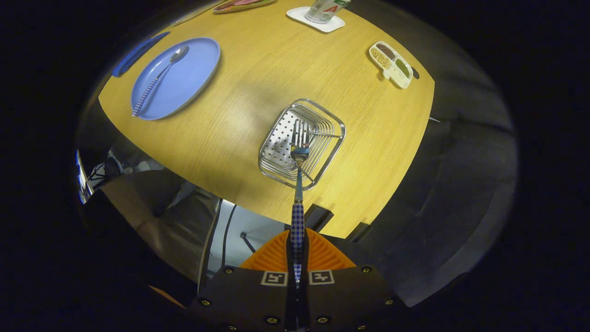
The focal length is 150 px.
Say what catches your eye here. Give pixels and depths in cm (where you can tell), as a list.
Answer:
- wire cutlery holder (276, 152)
- blue plate (193, 76)
- wooden table (258, 69): 19.6 cm
- fork (298, 184)
- spoon (179, 55)
- white coaster (302, 16)

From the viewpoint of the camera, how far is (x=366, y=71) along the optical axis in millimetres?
235

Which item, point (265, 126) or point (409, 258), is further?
point (409, 258)

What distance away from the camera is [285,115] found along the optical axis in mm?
235

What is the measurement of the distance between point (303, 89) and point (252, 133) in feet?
0.42

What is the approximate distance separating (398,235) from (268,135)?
0.64 metres

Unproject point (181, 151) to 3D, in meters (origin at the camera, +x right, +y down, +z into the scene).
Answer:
(-0.210, -0.043, 0.209)

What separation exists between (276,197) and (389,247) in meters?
0.58

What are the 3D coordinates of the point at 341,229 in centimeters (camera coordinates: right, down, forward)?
(11.4, 17.6, 36.4)

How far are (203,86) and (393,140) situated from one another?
0.42 meters

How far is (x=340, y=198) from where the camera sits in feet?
1.07

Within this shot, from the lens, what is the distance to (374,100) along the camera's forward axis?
262mm

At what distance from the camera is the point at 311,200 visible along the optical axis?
1.020 ft

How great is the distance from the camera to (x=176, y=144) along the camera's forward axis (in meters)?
0.20

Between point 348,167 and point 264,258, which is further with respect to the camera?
point 348,167

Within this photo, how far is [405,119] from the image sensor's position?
0.30 meters

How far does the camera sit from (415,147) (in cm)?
33.5

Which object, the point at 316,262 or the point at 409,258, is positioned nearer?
the point at 316,262
